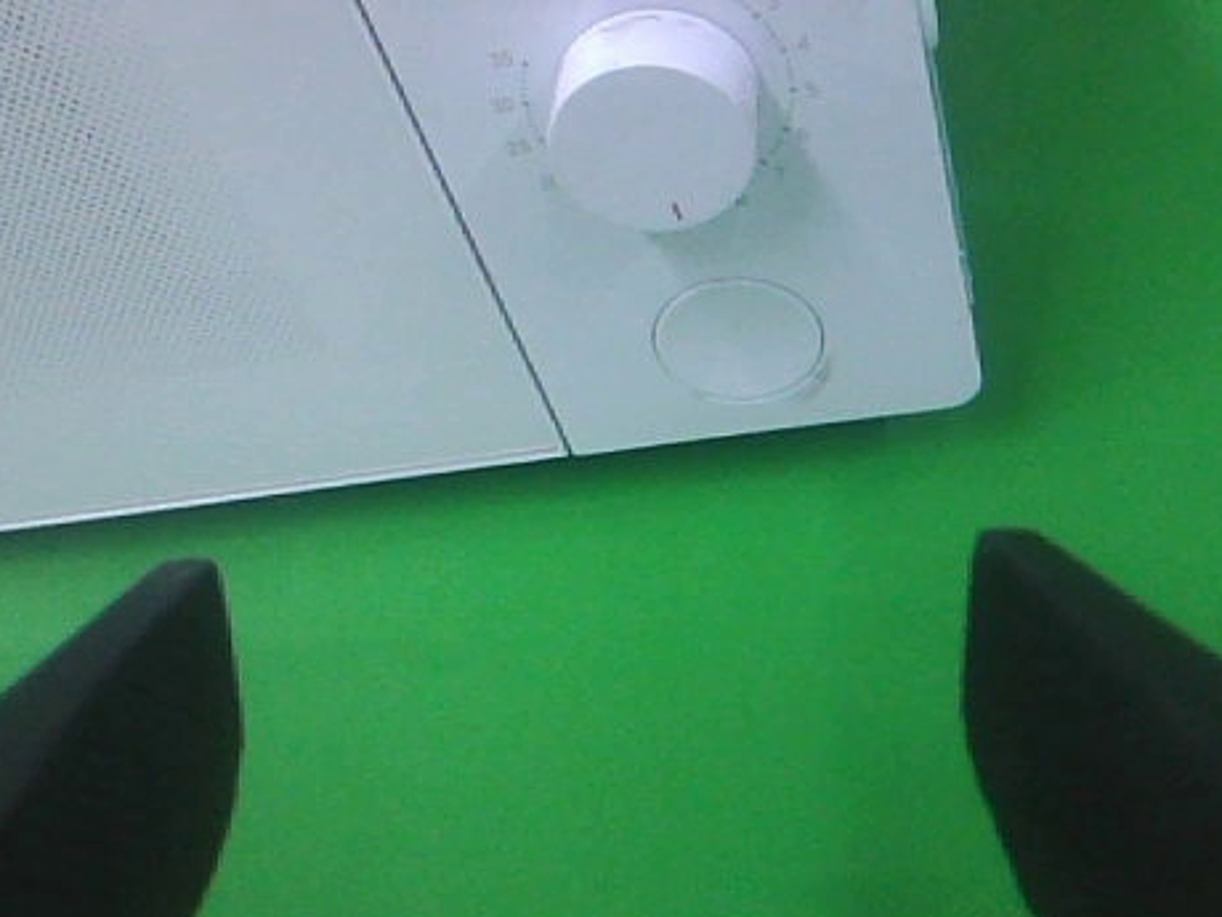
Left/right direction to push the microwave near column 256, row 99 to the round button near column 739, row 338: right.
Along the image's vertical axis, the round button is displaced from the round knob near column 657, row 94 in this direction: down.
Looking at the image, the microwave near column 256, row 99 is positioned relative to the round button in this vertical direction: up.
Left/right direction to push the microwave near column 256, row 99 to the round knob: right.
